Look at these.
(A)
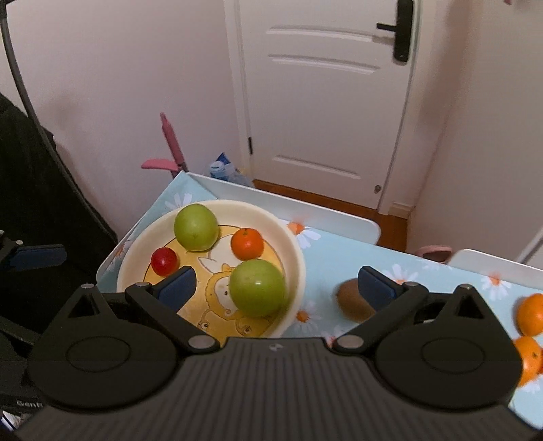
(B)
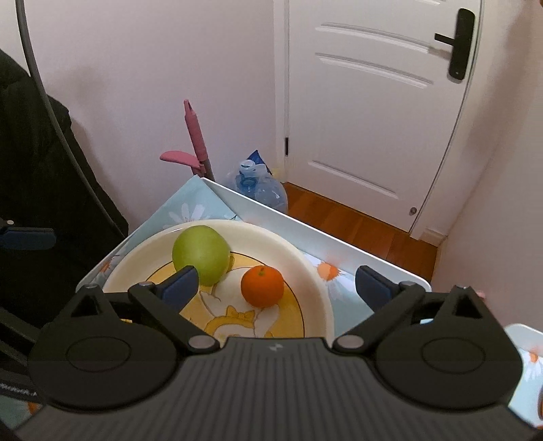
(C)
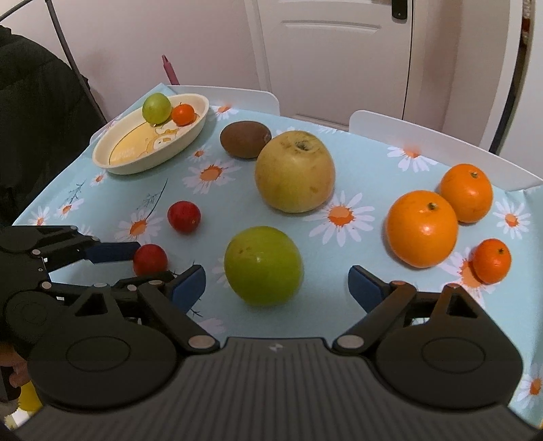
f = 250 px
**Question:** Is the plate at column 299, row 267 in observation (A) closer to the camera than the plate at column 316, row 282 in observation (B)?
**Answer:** no

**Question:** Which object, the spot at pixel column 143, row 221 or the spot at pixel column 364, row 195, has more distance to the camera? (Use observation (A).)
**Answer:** spot at pixel column 364, row 195

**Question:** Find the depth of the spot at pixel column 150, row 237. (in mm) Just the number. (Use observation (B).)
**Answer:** 227

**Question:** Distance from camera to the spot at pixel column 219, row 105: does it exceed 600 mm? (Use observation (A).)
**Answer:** yes

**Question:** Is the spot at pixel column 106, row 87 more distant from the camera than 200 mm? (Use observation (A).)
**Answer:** yes

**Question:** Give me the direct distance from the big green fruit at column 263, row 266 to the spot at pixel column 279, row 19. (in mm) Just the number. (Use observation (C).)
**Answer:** 1302

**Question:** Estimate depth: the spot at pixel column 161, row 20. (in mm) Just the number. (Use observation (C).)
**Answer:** 713

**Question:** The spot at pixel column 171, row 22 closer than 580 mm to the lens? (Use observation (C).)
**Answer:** no

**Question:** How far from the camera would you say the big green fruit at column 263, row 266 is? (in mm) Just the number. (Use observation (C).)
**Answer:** 147

